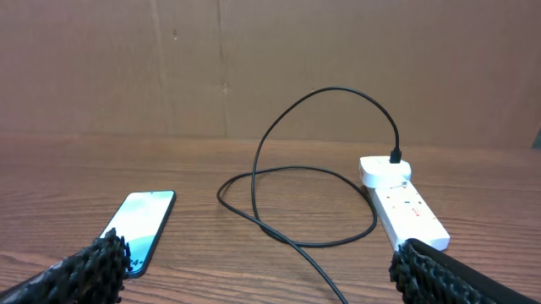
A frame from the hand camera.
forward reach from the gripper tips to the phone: 23 cm
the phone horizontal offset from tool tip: left by 18 cm
